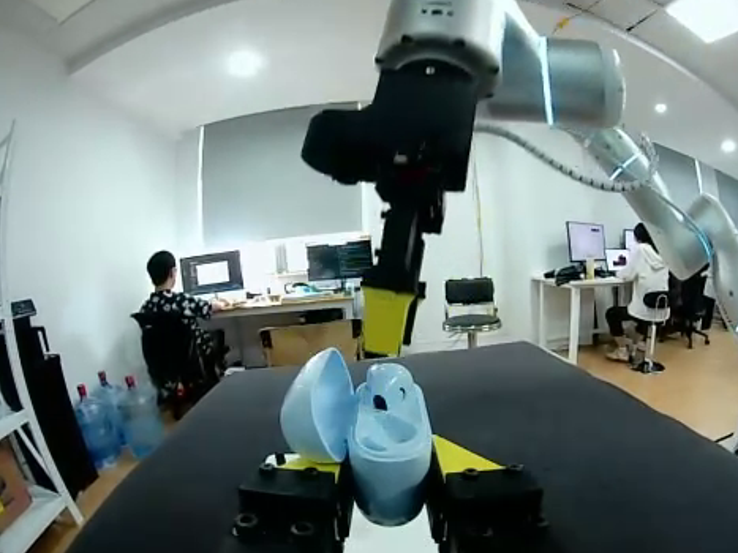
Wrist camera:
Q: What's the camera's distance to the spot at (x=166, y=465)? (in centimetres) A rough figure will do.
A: 30 centimetres
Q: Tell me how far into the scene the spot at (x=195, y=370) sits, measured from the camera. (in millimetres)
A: 1809 millimetres
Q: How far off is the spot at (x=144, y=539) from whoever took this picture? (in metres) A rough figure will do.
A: 0.17 metres
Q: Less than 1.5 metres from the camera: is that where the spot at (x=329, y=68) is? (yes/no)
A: no
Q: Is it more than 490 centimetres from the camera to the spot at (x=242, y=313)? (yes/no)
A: no
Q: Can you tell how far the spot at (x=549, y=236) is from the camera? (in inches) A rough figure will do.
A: 106 inches
